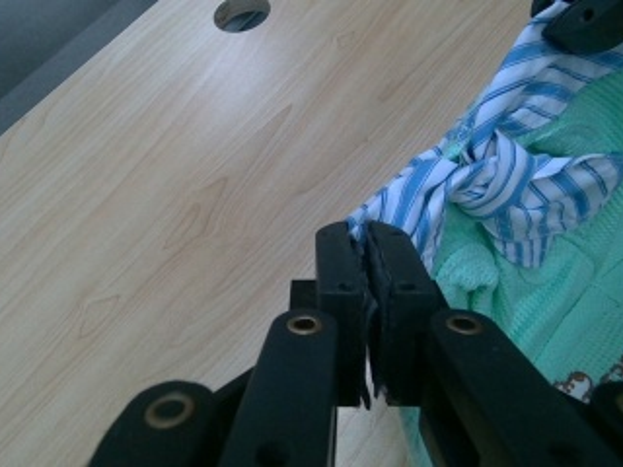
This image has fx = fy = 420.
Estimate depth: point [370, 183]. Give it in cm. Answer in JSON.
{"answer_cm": 26.0}
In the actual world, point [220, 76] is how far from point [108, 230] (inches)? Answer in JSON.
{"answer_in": 5.6}
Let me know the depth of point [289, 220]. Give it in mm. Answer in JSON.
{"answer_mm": 256}
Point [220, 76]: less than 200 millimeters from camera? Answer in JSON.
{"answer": false}
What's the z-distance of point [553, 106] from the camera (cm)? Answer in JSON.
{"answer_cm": 11.3}
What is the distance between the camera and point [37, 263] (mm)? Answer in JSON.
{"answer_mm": 267}
